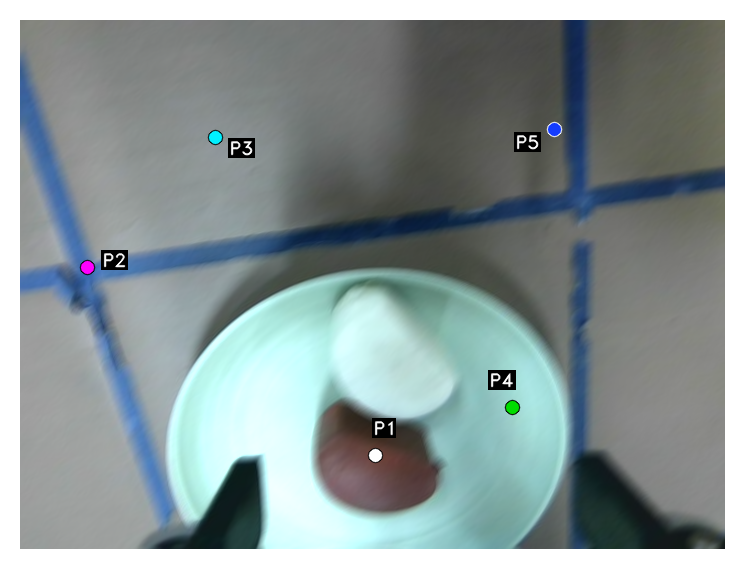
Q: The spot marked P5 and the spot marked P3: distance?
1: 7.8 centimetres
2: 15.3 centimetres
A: 2: 15.3 centimetres
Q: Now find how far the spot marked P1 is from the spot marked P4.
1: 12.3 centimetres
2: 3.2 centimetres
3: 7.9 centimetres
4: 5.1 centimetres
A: 3: 7.9 centimetres
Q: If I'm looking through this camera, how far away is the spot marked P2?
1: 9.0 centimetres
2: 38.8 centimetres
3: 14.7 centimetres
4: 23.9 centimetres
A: 4: 23.9 centimetres
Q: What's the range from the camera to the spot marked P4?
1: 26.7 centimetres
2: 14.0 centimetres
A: 1: 26.7 centimetres
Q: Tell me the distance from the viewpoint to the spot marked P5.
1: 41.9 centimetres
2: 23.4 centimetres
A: 2: 23.4 centimetres
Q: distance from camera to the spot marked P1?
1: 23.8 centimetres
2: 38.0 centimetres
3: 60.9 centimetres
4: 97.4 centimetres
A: 1: 23.8 centimetres
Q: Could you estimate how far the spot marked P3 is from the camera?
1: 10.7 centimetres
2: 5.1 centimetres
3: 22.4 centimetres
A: 3: 22.4 centimetres
